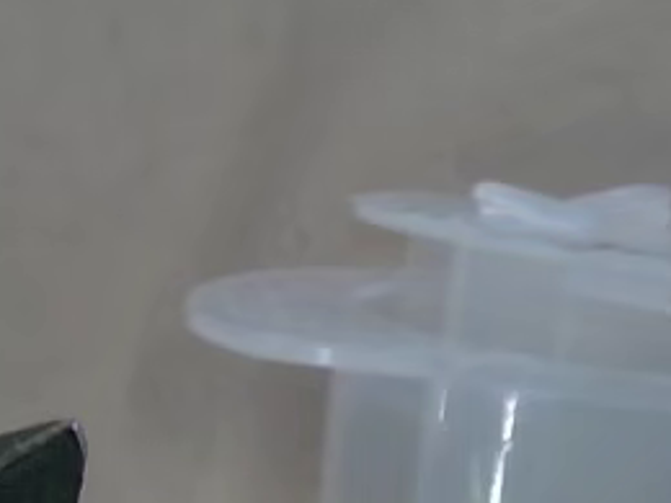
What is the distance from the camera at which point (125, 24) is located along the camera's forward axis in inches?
4.34

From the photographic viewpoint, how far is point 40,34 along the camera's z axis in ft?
0.364

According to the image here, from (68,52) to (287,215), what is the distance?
0.095ft

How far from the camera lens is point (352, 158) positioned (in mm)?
109

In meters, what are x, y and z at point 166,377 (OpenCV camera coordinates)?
(-0.019, 0.014, 0.111)

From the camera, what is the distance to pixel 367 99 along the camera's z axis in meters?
0.109

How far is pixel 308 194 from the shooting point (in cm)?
10.9

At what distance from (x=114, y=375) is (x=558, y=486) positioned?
51 mm

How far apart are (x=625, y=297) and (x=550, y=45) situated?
0.032 m

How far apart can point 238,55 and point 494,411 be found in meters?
0.048

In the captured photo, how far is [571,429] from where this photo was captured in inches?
3.39

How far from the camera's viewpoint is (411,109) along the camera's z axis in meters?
0.109

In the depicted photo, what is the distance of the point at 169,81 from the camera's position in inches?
4.34

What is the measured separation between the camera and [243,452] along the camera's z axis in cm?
11.1

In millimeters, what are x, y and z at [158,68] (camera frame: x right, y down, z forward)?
(-19, -19, 110)

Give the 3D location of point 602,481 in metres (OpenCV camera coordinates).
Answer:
(0.024, 0.020, 0.087)
